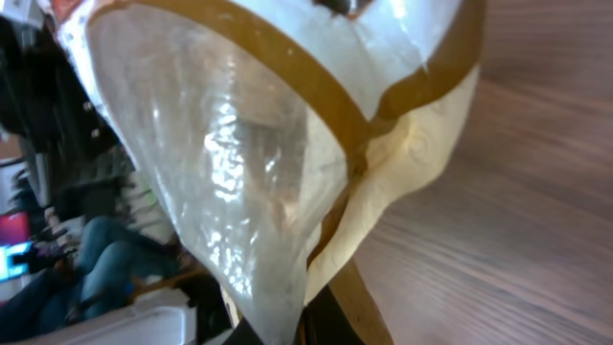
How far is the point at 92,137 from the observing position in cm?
23.8

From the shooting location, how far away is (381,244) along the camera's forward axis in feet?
1.281

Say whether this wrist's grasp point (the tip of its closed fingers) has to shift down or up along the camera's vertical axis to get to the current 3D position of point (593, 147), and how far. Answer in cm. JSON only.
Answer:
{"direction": "up", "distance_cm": 5.4}

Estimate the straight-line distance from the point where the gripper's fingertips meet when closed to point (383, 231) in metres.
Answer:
0.311

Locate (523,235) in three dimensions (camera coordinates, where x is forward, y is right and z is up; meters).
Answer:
(0.283, 0.202, -0.059)

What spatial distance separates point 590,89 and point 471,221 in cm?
14.6

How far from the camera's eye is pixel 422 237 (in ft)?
1.152

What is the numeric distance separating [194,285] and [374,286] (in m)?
0.244

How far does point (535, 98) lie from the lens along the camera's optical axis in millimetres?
263

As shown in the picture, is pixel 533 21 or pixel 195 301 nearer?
pixel 533 21

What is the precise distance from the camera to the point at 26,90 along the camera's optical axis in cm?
22.2

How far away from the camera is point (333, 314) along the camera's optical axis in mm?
65

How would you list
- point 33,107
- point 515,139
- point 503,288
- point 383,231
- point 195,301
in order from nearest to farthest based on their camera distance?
point 33,107 → point 515,139 → point 503,288 → point 383,231 → point 195,301

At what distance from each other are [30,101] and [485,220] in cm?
39.8

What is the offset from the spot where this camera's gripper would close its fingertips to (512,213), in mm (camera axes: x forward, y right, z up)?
(191, 194, -4)

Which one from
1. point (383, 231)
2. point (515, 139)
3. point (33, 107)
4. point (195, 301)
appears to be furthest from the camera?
point (195, 301)

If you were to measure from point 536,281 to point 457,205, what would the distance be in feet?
0.305

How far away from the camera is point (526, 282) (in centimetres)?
28.6

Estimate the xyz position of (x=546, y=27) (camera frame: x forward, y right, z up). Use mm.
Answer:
(252, 199, 118)

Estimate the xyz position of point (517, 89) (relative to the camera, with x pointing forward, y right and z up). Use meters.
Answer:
(0.271, 0.188, 0.072)

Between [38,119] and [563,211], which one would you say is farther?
[563,211]

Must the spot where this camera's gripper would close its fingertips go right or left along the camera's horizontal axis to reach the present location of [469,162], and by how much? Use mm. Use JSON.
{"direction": "right", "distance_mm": 164}

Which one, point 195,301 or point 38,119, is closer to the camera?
point 38,119

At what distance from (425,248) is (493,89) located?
0.589 feet

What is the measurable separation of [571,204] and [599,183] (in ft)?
0.081

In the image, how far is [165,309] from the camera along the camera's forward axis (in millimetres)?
389

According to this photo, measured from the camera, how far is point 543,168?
0.872ft
